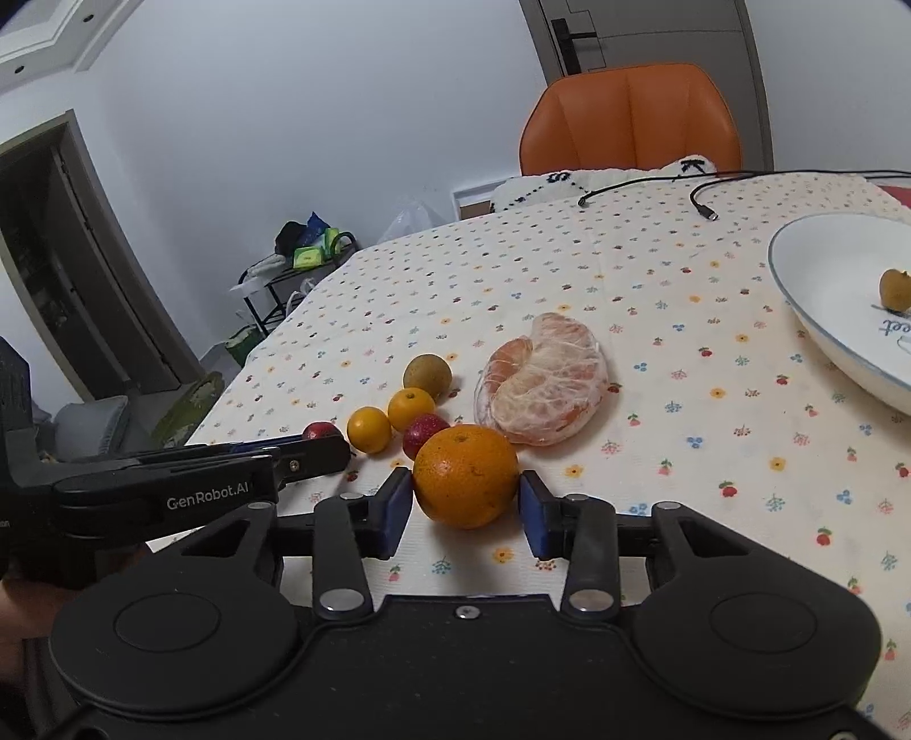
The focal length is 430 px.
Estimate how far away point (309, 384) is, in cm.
30.6
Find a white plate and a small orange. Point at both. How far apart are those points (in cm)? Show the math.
White plate: pixel (808, 260), depth ≈ 19.5 cm
Small orange: pixel (413, 402), depth ≈ 21.5 cm
Offset in the image plane ≈ 25.4 cm
Depth offset = 21.5 - 19.5 = 2.0 cm
Total distance = √(offset in the image plane² + depth offset²) = √(25.4² + 2.0²) = 25.5 cm
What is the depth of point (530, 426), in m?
0.174
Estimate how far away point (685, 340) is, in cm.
21.5
